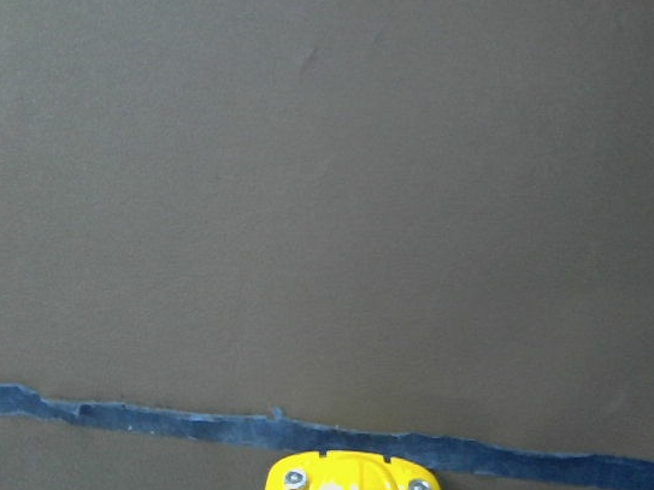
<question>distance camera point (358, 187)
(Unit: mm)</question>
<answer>163 mm.</answer>
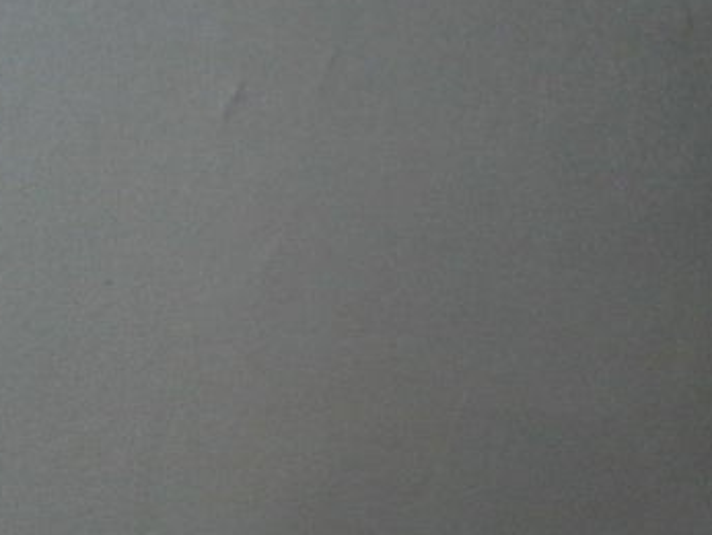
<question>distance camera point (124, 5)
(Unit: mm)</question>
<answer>189 mm.</answer>
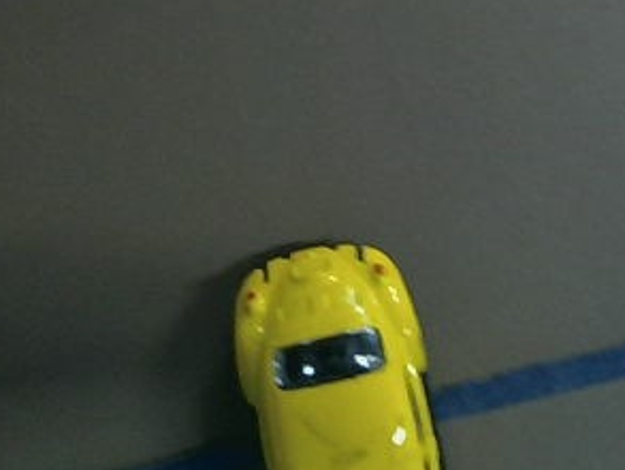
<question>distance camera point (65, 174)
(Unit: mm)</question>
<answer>263 mm.</answer>
